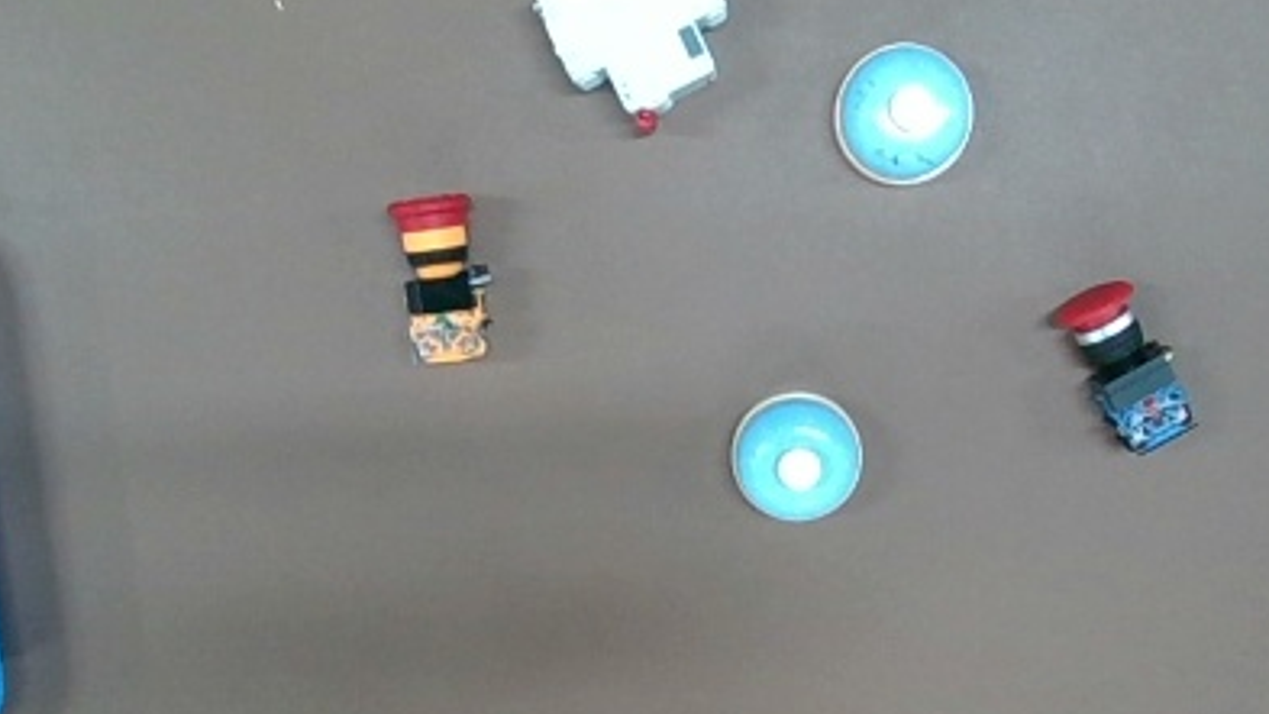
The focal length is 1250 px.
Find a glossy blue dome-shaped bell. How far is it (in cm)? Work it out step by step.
Pixel: (905, 105)
Edges: (889, 45), (917, 181)
Size in the image = √((917 − 889)² + (181 − 45)²) = 139 px
Real size ≈ 6.2 cm
Depth = focal length × real size / size in the image = 1250 × 6.2 / 139 = 55.8 cm
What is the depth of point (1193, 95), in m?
0.587
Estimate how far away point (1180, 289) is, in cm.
60.5
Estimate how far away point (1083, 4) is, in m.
0.580
